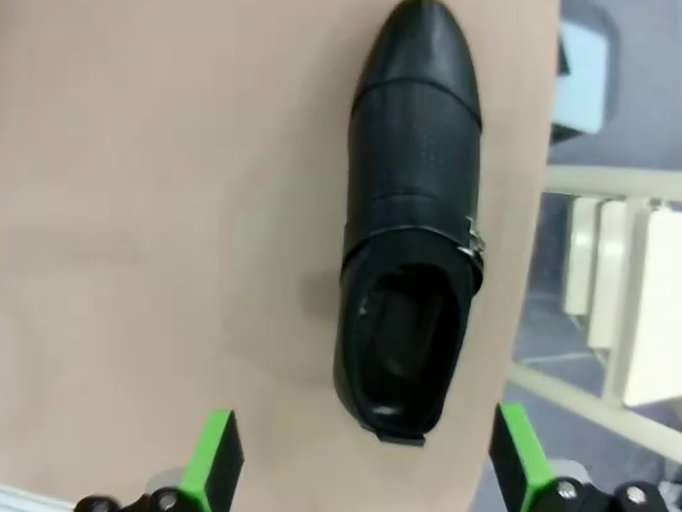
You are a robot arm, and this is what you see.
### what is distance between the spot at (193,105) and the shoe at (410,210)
approx. 16.8 centimetres

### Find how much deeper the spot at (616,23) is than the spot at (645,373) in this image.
approx. 58.5 centimetres

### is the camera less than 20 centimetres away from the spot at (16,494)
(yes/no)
no

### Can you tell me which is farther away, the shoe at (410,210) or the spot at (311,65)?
the spot at (311,65)

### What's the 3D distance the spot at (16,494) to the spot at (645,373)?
approx. 94.5 centimetres

